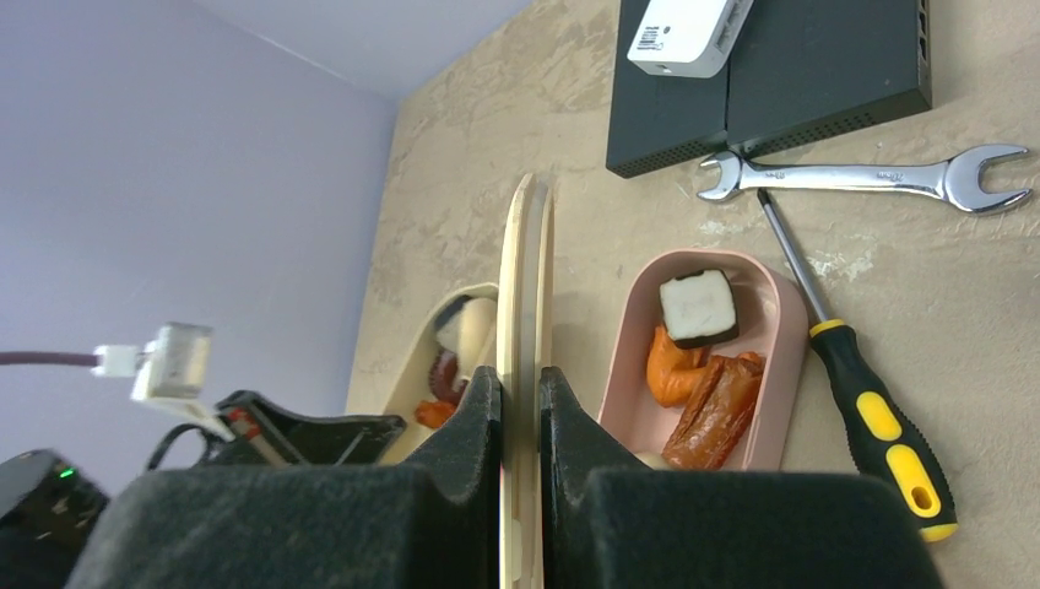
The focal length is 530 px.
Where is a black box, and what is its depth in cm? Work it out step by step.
Location: (828, 60)
Endpoints: (730, 78), (930, 78)
Span in pixels = 930 - 730 = 200 px
True span ~ 10.6 cm
Depth = focal length * true span / span in pixels = 530 * 10.6 / 200 = 28.1 cm
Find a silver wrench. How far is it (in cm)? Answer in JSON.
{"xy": [947, 180], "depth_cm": 25.0}
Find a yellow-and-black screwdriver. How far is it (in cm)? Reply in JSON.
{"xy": [893, 457], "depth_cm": 22.4}
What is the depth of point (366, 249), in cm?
79.8
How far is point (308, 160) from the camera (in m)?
0.75
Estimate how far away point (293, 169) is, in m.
0.74
